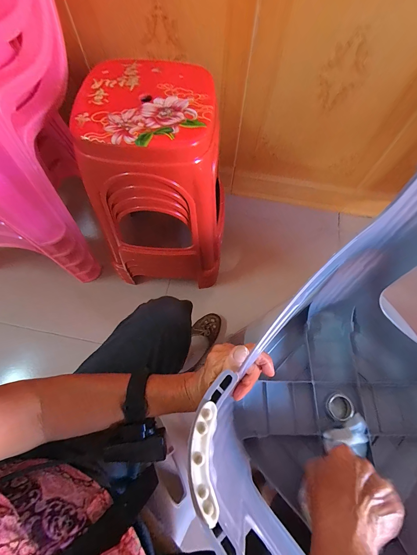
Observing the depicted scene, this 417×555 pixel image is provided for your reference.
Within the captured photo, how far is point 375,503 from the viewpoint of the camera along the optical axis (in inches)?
9.94

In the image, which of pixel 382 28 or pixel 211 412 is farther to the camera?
pixel 382 28

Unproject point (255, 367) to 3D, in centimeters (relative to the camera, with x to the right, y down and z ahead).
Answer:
(5.5, 10.5, 30.0)

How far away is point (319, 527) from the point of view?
0.771 feet

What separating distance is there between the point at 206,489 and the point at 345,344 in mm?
397

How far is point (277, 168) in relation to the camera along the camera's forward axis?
0.917 metres

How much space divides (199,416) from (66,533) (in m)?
0.259

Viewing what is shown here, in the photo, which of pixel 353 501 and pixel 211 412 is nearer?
pixel 211 412

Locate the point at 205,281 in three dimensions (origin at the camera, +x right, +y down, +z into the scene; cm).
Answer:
(-0.9, 1.2, 84.6)

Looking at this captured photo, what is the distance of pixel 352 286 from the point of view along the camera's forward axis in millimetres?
371

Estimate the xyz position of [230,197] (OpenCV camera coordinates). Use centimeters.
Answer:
(9.0, -33.5, 106.8)

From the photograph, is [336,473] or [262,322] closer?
[336,473]

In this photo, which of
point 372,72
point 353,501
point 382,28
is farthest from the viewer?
point 372,72

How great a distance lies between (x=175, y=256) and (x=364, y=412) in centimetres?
52.2

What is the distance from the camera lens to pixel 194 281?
2.794ft

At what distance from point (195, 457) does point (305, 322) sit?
33.7cm

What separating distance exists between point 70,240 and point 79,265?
128mm

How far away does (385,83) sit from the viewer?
0.625m

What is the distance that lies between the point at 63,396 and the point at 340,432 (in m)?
0.361

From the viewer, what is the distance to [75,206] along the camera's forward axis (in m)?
0.939

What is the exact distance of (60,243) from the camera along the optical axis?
2.139 feet

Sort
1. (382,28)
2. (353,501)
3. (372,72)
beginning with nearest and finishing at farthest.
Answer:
(353,501)
(382,28)
(372,72)

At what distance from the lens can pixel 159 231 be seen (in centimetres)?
110.7
